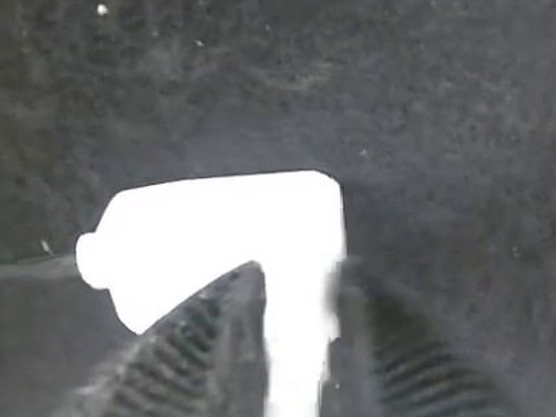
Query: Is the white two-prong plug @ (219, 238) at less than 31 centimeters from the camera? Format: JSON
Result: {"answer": true}
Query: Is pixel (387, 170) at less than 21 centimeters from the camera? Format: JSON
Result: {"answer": true}
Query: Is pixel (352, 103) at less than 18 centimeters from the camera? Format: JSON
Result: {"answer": true}
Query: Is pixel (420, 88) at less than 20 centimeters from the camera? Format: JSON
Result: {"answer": true}
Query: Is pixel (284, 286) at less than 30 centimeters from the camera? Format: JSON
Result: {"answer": true}
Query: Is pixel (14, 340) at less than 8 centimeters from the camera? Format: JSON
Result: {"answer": false}
